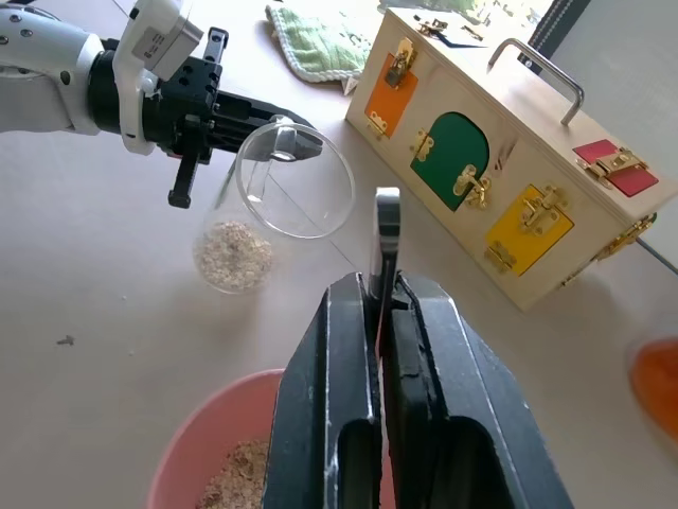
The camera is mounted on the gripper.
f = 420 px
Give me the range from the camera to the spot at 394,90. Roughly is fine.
43 centimeters.
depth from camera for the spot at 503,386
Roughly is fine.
6 centimeters.
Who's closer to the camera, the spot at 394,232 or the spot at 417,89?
The spot at 394,232.
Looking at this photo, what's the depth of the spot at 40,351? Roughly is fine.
25 centimeters.
